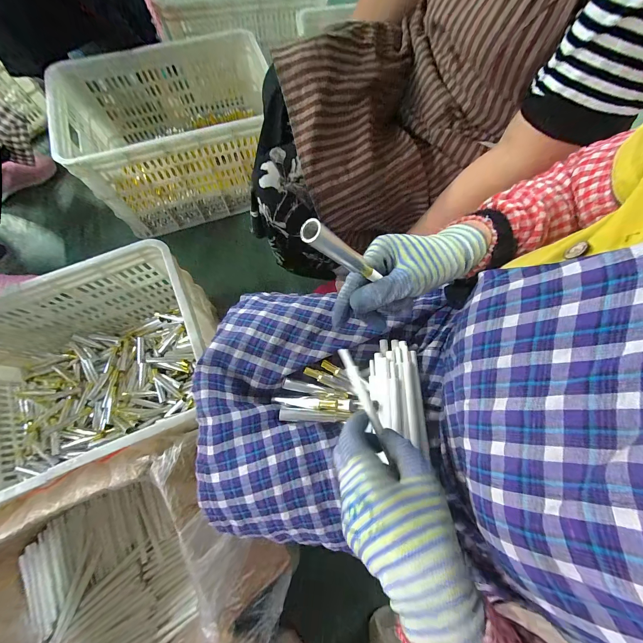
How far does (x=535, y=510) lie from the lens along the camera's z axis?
0.164m

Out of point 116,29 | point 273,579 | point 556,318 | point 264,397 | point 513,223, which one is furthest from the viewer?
point 116,29

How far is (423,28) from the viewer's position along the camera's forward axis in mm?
463

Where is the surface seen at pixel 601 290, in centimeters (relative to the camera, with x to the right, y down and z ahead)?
(16.9, -1.9, 16.6)

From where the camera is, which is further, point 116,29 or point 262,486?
point 116,29

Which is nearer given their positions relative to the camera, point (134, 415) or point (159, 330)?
point (134, 415)

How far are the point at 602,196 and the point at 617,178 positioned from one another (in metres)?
0.036

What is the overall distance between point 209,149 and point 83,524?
874 mm

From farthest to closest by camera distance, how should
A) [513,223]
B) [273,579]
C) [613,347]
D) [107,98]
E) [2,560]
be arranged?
[107,98] > [2,560] > [273,579] > [513,223] > [613,347]

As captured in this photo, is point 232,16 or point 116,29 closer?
point 116,29

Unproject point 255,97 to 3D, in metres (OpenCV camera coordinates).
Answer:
(-0.216, -0.729, 0.894)

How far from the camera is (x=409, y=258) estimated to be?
0.823 feet

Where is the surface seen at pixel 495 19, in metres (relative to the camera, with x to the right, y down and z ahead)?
(0.221, -0.384, 0.349)

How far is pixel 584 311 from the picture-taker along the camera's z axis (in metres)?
0.169

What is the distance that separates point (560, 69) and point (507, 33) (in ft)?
0.290

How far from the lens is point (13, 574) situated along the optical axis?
50.9 centimetres

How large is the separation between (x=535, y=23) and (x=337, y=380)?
481mm

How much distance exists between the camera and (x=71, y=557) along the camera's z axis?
21.54 inches

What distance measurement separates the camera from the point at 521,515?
169 mm

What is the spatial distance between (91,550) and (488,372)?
0.807 m

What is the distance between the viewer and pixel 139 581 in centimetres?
54.1

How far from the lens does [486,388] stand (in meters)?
0.205

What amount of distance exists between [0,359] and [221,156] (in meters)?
0.708
